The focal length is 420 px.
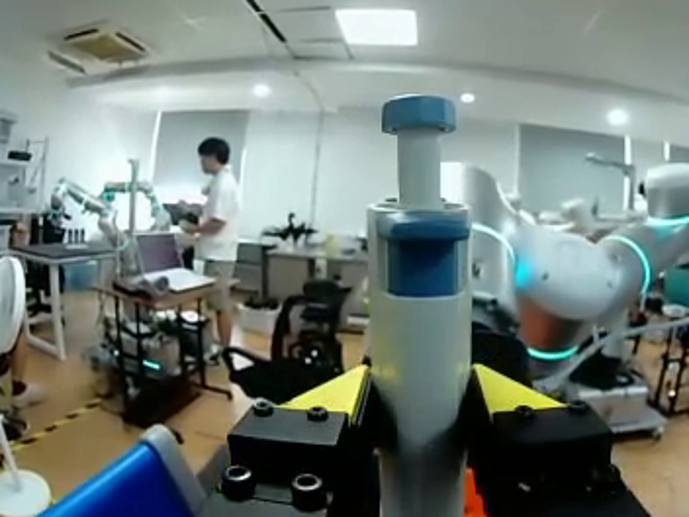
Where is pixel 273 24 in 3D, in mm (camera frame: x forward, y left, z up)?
(2915, 639, 1827)

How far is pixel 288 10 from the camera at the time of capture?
266.8cm

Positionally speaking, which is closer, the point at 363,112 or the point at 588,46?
the point at 588,46

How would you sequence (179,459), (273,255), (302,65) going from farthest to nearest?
(273,255)
(302,65)
(179,459)

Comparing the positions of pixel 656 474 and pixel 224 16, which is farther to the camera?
pixel 224 16

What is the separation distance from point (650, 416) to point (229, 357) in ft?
7.515

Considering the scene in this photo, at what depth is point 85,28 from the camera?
8.904ft

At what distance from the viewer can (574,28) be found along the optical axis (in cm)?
234.0

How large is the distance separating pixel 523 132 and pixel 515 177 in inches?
24.47

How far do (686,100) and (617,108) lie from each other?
2.723 ft

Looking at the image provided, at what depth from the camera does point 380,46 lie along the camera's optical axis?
3.301m

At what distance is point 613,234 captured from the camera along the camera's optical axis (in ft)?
1.623

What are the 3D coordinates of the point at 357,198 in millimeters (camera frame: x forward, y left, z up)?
(5233, -158, 751)

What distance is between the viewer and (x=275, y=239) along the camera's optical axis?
4.609 metres

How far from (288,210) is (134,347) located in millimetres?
3324

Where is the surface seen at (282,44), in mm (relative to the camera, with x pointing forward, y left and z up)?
(3322, 610, 1867)

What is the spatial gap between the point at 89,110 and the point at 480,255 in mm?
5803

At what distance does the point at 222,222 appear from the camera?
274.2 cm

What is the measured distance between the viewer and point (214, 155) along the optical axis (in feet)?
9.081

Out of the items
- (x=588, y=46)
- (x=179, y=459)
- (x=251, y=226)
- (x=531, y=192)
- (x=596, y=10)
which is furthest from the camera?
(x=251, y=226)

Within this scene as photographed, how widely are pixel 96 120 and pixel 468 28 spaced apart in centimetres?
477.6

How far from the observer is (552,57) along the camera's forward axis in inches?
116.55
